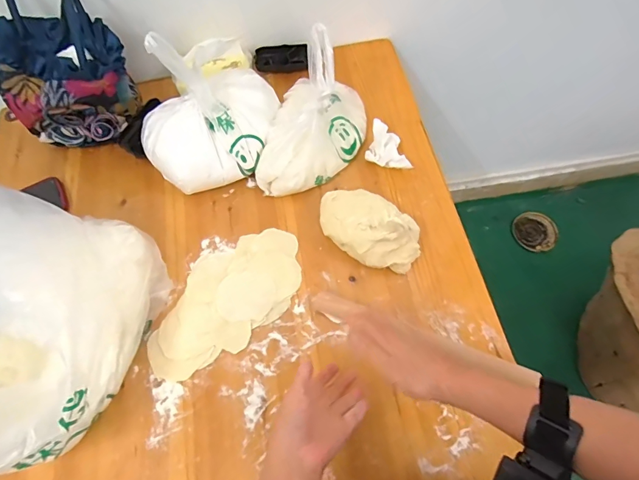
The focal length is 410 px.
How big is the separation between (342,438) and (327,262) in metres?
0.26

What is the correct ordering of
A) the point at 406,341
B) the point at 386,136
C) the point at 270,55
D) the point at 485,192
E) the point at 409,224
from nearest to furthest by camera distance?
the point at 406,341 < the point at 409,224 < the point at 386,136 < the point at 270,55 < the point at 485,192

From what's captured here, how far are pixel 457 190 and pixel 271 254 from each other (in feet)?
2.99

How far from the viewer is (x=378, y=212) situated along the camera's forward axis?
591mm

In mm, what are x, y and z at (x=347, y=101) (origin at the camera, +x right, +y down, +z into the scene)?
(46, -231, 684)

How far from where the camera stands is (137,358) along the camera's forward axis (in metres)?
0.56

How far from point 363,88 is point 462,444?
0.61 metres

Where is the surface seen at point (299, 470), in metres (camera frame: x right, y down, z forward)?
(-0.018, 0.203, 0.360)

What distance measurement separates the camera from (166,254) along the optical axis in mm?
635

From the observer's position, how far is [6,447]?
0.41m

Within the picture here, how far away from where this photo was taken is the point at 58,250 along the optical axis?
0.47 m

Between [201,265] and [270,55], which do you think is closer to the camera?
[201,265]

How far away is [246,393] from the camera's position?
53.9 cm

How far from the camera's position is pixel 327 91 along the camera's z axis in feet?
1.93

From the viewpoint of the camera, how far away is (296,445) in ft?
1.22

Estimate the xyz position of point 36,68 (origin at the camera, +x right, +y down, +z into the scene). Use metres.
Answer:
(-0.431, -0.261, 0.624)

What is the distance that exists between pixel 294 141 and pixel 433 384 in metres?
0.41

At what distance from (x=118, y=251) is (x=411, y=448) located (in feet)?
1.48

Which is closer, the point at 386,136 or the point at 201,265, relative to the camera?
the point at 201,265

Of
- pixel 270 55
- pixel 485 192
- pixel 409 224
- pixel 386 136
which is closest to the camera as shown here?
pixel 409 224

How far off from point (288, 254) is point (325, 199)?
100 millimetres

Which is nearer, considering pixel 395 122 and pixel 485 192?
pixel 395 122

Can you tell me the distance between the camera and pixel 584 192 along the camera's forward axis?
141.2cm
